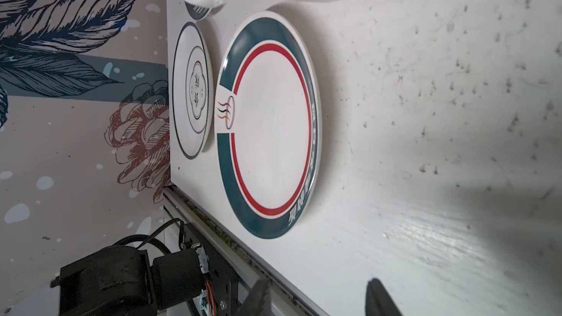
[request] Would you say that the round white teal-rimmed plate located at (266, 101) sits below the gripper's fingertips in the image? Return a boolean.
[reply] false
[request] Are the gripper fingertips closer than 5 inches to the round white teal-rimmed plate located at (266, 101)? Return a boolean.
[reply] false
